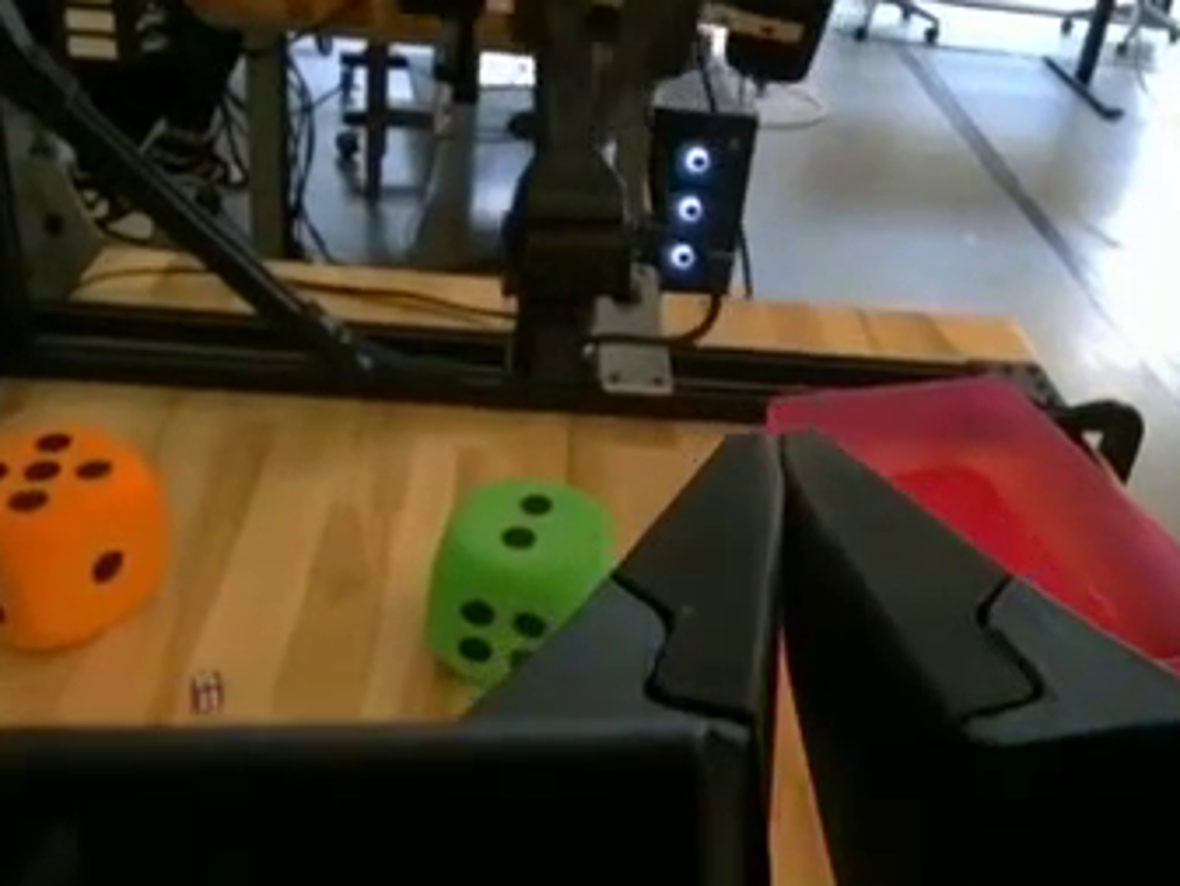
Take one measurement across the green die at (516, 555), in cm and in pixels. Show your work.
True span ≈ 10.3 cm
Opposite edges: (428, 644), (577, 495)
Apparent span = √((577 − 428)² + (644 − 495)²) = 211 px
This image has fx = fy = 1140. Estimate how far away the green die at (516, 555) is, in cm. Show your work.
Distance = focal length × true span ÷ apparent span = 1140 × 10.3 ÷ 211 = 55.6 cm
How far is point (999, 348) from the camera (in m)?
0.945
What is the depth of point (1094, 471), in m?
0.704
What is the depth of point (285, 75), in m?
1.755
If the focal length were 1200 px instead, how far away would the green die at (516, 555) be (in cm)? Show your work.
Distance = focal length × true span ÷ apparent span = 1200 × 10.3 ÷ 211 = 58.6 cm
